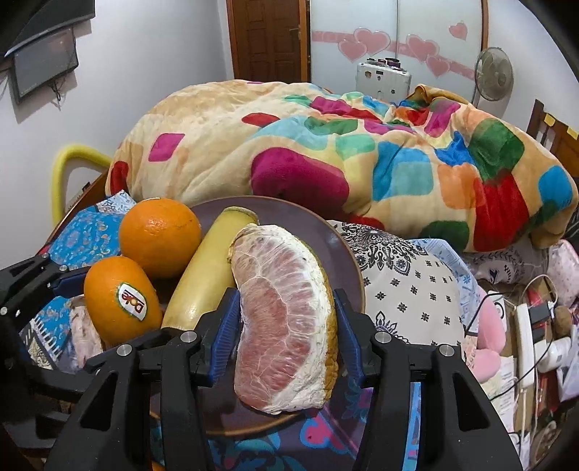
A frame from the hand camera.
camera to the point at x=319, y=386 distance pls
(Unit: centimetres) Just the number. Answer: 8.6
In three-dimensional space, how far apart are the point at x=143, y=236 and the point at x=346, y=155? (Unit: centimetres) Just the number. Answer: 34.5
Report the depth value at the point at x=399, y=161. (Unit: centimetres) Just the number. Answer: 35.7
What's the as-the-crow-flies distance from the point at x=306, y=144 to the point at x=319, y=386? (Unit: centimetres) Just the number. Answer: 36.0
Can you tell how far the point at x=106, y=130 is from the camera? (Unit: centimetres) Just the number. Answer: 91.7
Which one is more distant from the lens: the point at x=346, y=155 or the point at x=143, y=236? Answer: point at x=346, y=155
